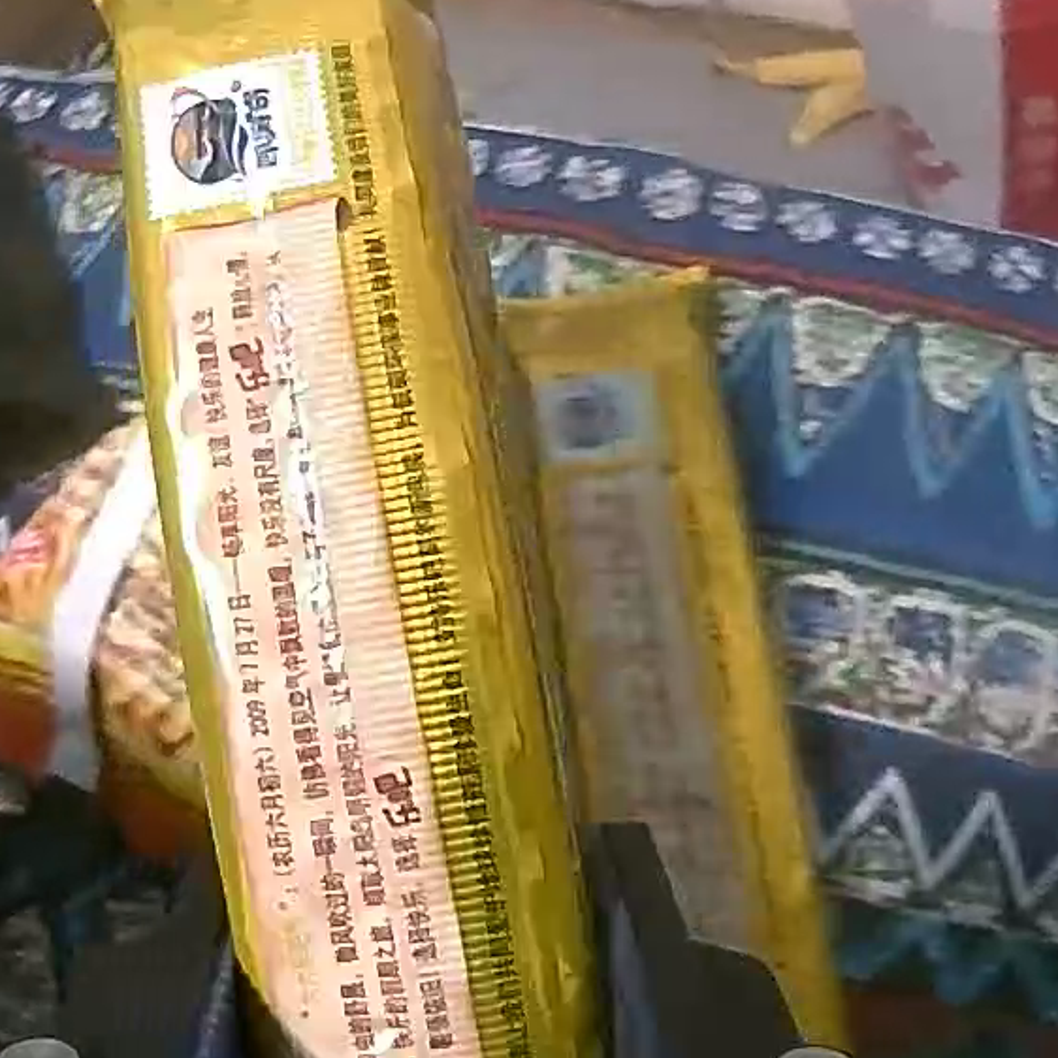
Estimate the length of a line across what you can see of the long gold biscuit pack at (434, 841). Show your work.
Real span: about 2.9 cm
Edges: (225, 876), (572, 818)
Span in the image = sqrt((572 - 225)^2 + (876 - 818)^2) = 352 px
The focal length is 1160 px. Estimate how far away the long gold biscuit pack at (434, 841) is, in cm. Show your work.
Depth = focal length * real span / span in the image = 1160 * 2.9 / 352 = 9.6 cm
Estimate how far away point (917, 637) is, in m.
0.188
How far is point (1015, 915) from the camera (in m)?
0.168
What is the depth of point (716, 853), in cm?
15.0
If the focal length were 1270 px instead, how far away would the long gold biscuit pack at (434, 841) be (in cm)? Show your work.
Depth = focal length * real span / span in the image = 1270 * 2.9 / 352 = 10.5 cm
